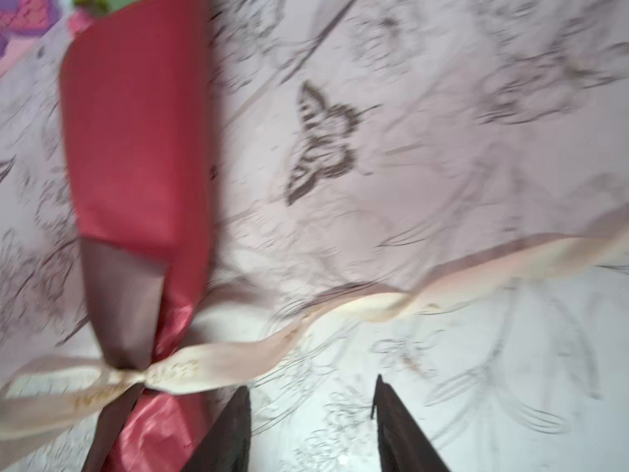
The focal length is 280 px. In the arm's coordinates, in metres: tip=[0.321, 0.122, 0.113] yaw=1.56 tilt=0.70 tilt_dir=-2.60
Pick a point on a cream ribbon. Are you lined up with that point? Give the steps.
Cream ribbon: pixel (207, 366)
Where the gripper would land, going straight down: (370, 338)
Offset right in the picture ≈ -0.092 m
Offset up in the picture ≈ -0.014 m
Picture right, in the arm's axes = (cos(yaw), sin(yaw)) = (cos(1.56), sin(1.56)) = (0.011, 1.000)
Picture up, in the arm's axes = (-sin(yaw), cos(yaw)) = (-1.000, 0.011)
Move = offset right × picture right + offset up × picture up = -0.092 × (0.011, 1.000) + (-0.014) × (-1.000, 0.011) = (0.013, -0.092) m
Target = tip + move = (0.321, 0.122) + (0.013, -0.092) = (0.334, 0.030) m
Length of the move = √(0.013² + (-0.092)²) = 0.093 m
Lined up (within 0.02 m)? 0.093 ≥ 0.02, so no
